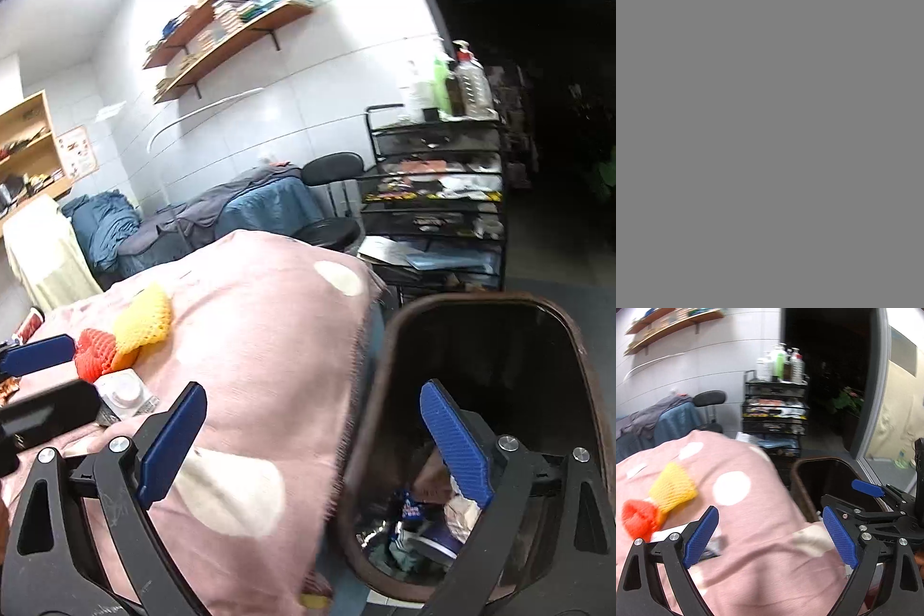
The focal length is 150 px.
Depth comparison of the spot at pixel (846,448) and the pink white-dotted blanket at pixel (746,545): the farther is the spot at pixel (846,448).
The camera sees the spot at pixel (743,508) at a depth of 216 millimeters.
From the lens, the spot at pixel (779,526) is about 188 millimeters away.
The camera's distance to the spot at pixel (892,458) is greater than its distance to the spot at pixel (867,411) by 268 millimeters.
A straight line from the pink white-dotted blanket at pixel (746,545) to the spot at pixel (867,411) would be 1627 millimeters long.
